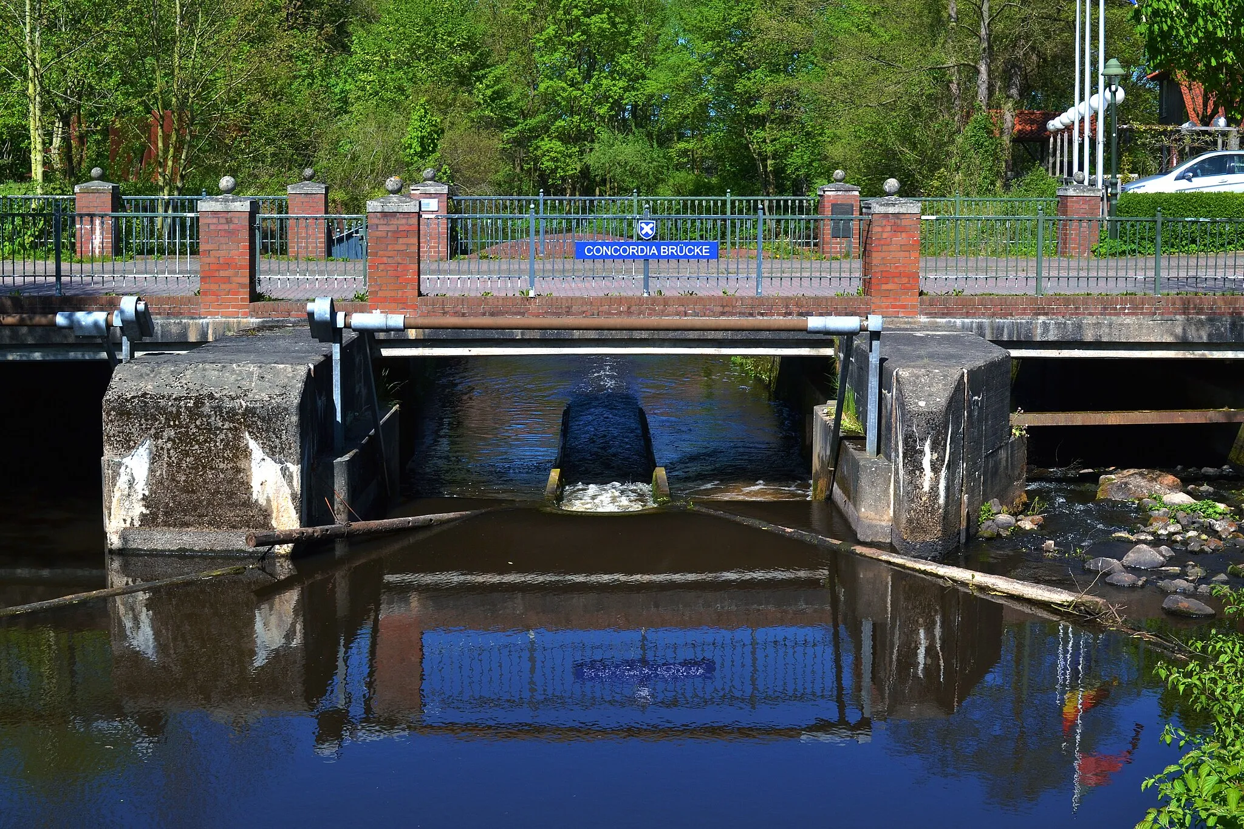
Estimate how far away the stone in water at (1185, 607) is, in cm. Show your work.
Endpoints: (1162, 604), (1214, 612)
True size ≈ 39.4 cm
Size in the image = √((1214 - 1162)² + (612 - 604)²) = 53 px
Focal length ≈ 1340 px
Depth = focal length × true size / size in the image = 1340 × 39.4 / 53 = 996.2 cm
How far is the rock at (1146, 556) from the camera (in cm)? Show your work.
Endpoints: (1122, 557), (1166, 562)
True size ≈ 36.5 cm
Size in the image = √((1166 - 1122)² + (562 - 557)²) = 44 px
Depth = focal length × true size / size in the image = 1340 × 36.5 / 44 = 1111.6 cm
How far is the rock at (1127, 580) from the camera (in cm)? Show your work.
Endpoints: (1106, 578), (1144, 581)
True size ≈ 31.1 cm
Size in the image = √((1144 - 1106)² + (581 - 578)²) = 38 px
Depth = focal length × true size / size in the image = 1340 × 31.1 / 38 = 1096.7 cm
